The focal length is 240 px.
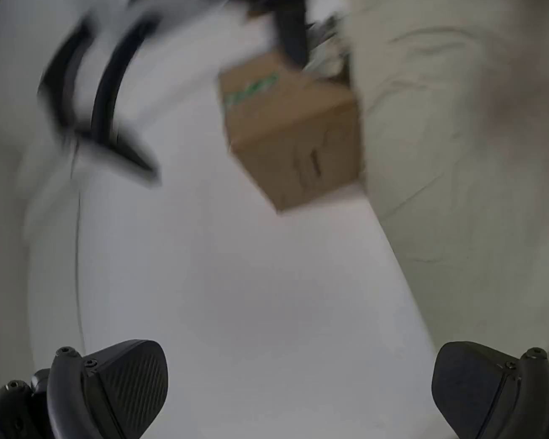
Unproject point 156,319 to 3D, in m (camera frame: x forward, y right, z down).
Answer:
(1.382, -0.802, 0.655)

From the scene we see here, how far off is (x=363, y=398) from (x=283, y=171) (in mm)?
1148

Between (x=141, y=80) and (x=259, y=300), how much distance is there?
277.7 cm

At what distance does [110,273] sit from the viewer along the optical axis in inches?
64.94

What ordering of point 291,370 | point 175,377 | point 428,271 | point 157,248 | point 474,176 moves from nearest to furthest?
1. point 474,176
2. point 428,271
3. point 291,370
4. point 175,377
5. point 157,248

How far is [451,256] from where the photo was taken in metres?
0.476

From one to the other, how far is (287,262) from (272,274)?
0.106 metres

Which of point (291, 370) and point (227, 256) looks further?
point (227, 256)

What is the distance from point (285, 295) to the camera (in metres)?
1.187

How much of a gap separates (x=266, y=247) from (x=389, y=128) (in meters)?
0.934

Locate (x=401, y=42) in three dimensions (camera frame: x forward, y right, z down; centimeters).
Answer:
(29.3, 20.6, -30.7)

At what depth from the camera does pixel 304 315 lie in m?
1.122

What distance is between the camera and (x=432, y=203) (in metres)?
0.477

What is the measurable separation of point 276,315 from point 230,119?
0.948 meters

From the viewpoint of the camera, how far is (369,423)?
2.698 feet

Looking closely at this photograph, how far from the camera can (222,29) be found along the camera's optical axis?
2.101 m

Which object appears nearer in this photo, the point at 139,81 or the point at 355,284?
the point at 355,284

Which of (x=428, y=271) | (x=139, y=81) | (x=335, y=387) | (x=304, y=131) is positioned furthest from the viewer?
(x=139, y=81)

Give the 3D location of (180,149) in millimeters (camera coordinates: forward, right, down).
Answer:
(1814, -774, -572)

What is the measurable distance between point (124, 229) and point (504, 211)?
2162mm

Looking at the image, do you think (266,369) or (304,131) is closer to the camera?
(304,131)

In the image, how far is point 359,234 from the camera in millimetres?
1166

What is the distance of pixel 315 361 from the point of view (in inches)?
40.47
